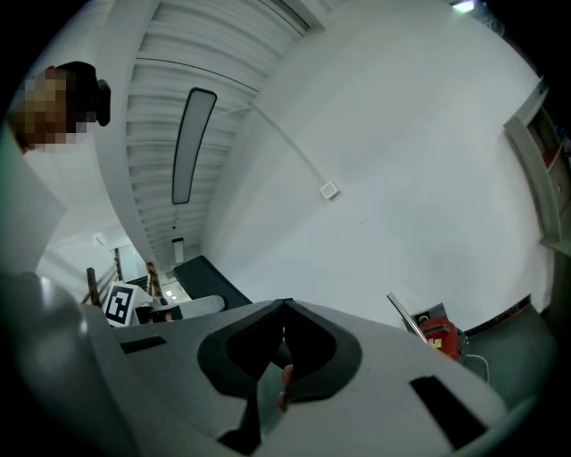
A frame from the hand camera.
Checking: how far is the surface at (x=308, y=259) from the surface at (x=278, y=112) (cm)? ~126.2 cm
Can you tell me whether the surface at (x=261, y=135) or the surface at (x=325, y=189) is closer to the camera? the surface at (x=325, y=189)
How far into the scene is the surface at (x=296, y=191), counting from the camera (cm)? ~98.6 cm
Tell me which of the surface at (x=278, y=112) and the surface at (x=208, y=196) is more distant from the lens. the surface at (x=208, y=196)
Judging from the image, how far is the surface at (x=325, y=189) from the surface at (x=208, y=196) (cm)? ~198.0 cm
From where this photo was taken, how far away is the surface at (x=336, y=259) (cm)? ~87.5 cm
